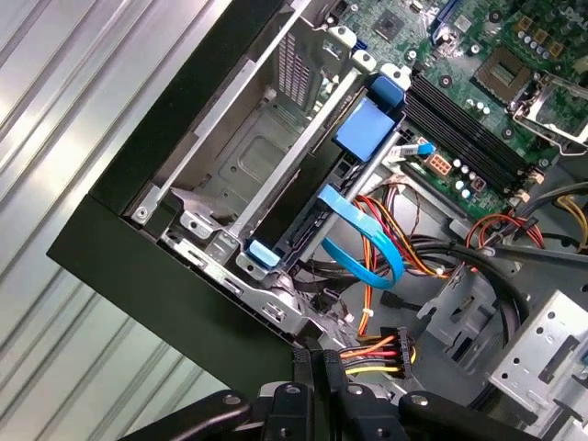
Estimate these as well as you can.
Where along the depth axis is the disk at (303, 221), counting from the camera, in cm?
19.2cm
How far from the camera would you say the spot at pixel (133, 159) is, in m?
0.167m
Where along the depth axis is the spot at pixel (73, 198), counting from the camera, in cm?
33.9cm
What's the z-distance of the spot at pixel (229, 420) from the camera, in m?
0.091m
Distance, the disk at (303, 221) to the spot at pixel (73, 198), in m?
0.259m
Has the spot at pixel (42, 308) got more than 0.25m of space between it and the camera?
Yes
